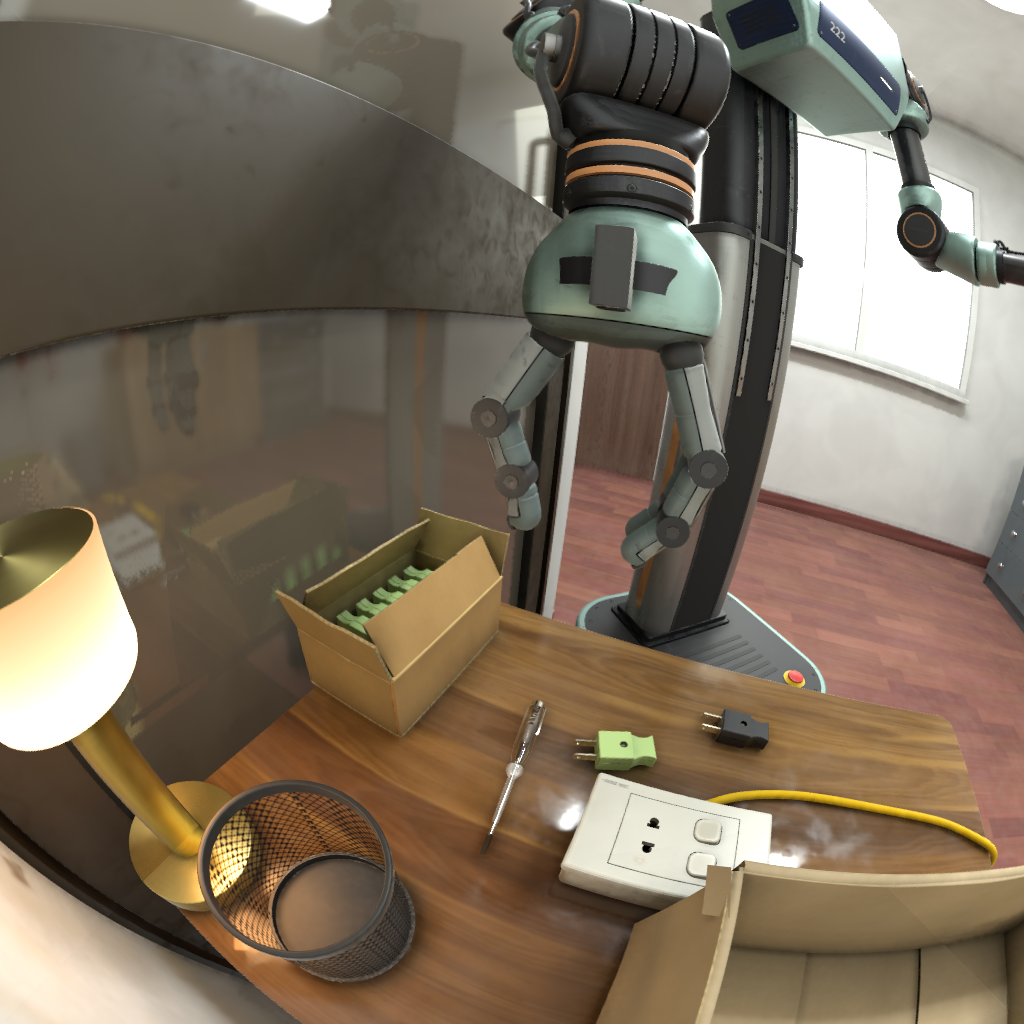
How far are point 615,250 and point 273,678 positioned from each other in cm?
39.6

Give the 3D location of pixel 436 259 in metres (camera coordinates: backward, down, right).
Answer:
(-0.370, -0.240, -0.072)

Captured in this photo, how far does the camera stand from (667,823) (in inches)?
7.80

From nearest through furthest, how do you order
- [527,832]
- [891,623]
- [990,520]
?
[527,832] → [891,623] → [990,520]

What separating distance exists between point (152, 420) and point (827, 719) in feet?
1.844

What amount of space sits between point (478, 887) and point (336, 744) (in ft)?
0.470

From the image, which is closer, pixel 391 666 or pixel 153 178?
pixel 153 178

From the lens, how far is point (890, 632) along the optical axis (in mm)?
1152

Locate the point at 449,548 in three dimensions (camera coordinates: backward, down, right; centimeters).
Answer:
(-40.0, 3.3, -5.7)

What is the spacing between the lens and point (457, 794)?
24.8 cm

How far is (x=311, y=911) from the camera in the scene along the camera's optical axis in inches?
6.04

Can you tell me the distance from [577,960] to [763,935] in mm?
99

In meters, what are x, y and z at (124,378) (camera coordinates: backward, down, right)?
(-0.171, -0.074, -0.216)

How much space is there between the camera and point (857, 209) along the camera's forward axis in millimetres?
1411

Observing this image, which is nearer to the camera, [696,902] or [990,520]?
[696,902]

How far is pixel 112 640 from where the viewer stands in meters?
0.105

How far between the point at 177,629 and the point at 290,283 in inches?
9.72

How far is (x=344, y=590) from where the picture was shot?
12.98 inches

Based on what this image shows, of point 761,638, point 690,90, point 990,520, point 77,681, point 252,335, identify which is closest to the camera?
point 77,681

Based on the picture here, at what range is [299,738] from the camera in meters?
0.269

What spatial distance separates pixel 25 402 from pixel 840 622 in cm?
183.5

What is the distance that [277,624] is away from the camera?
329 mm

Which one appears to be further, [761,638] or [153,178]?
[761,638]
